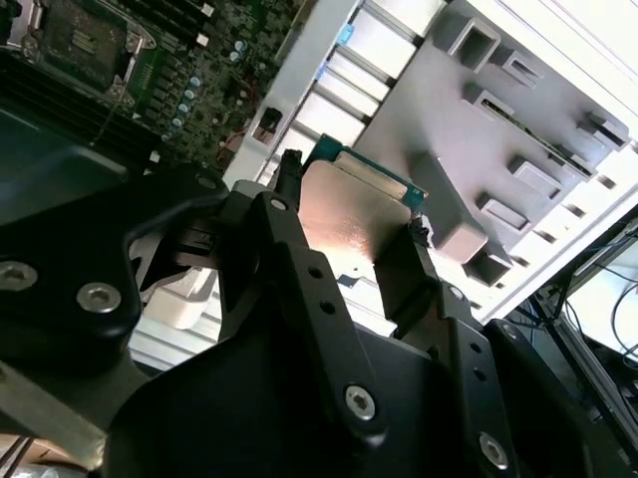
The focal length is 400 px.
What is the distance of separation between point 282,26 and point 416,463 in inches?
12.99

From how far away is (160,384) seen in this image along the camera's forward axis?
0.196 ft

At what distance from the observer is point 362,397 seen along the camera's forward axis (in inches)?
2.53

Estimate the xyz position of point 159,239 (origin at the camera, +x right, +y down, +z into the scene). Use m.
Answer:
(-0.036, 0.001, 0.090)

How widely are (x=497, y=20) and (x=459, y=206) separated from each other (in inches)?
6.61

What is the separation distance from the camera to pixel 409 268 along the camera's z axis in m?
0.14

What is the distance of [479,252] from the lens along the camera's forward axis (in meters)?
0.45

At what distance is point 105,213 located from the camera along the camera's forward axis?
8.0 cm

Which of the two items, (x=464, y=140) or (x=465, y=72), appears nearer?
(x=465, y=72)

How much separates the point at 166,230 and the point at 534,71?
1.131 ft

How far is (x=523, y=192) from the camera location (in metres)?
0.41

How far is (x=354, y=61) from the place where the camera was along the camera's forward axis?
350mm

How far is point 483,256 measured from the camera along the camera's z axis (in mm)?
450

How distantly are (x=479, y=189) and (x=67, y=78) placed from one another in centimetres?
39.9

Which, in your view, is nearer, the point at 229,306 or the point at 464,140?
the point at 229,306

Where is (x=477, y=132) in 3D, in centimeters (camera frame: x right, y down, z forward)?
(15.2, -9.9, 37.5)

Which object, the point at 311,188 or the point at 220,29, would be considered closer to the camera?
the point at 311,188
